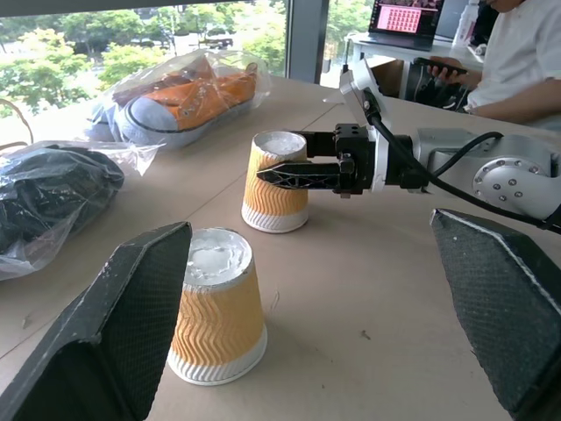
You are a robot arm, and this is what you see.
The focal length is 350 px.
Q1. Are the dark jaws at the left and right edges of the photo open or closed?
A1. The jaws are wide open.

Q2. The person at (x=516, y=61) or point (x=316, y=371), farther from camera?
A2. person at (x=516, y=61)

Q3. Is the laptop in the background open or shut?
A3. The laptop is open.

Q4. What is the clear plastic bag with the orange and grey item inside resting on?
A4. It is resting on the table, near the window.

